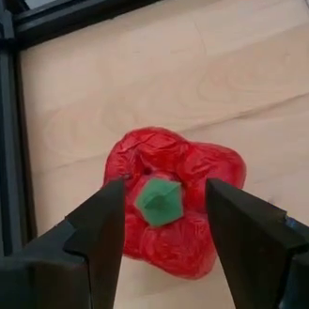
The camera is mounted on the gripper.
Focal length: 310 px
Q: How big is the sideways gap from the hand to the red pepper at <166, 205>, and which way (centimeters)? Leave out the unit. Use signs: + is right.
A: 0.3
Q: In the end effector frame, what up/down move lines me up with the red pepper at <166, 205> (centimeters)? Leave out the unit. Use signs: + is up.
A: -1.2
Q: After a 2.5 cm push forward along its pointing axis, is the end effector still shy of the red pepper at <166, 205>?
A: no
